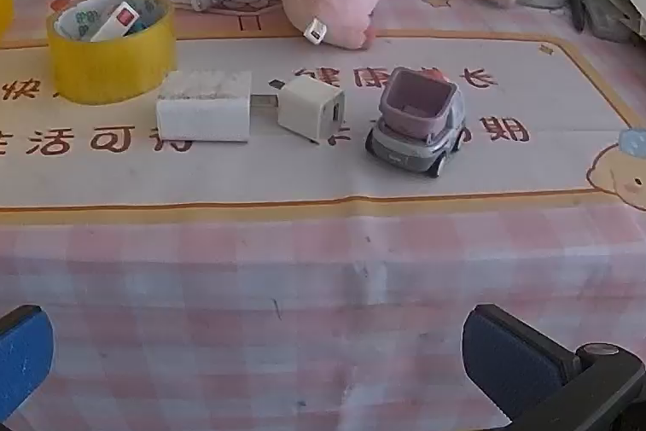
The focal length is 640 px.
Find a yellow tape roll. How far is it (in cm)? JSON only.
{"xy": [112, 47], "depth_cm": 36.8}
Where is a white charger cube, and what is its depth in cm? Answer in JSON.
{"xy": [310, 107], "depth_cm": 34.3}
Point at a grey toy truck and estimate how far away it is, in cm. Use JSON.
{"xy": [416, 121], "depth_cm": 30.7}
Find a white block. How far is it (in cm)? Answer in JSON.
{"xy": [204, 107], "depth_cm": 33.7}
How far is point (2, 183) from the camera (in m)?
0.320
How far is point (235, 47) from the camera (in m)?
0.448
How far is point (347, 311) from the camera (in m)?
0.294
